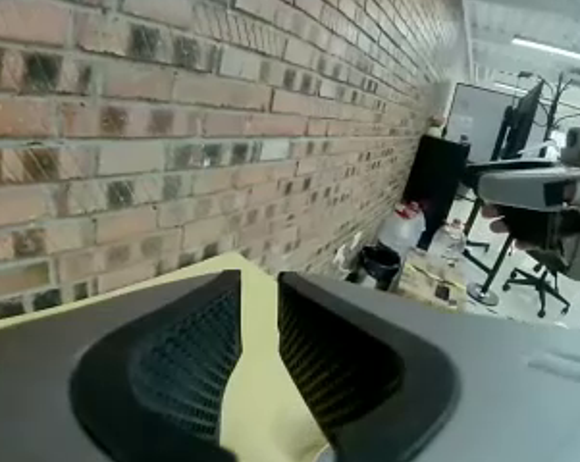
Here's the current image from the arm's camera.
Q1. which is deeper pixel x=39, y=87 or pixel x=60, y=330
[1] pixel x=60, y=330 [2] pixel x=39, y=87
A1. [2]

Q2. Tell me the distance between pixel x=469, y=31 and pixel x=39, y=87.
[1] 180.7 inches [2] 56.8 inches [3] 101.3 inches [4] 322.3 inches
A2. [1]

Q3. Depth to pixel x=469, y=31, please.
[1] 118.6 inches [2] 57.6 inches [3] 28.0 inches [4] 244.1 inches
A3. [1]

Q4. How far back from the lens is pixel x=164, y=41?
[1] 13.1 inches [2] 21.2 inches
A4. [1]

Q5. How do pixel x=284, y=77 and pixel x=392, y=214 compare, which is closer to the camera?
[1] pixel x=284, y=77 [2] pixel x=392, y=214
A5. [1]

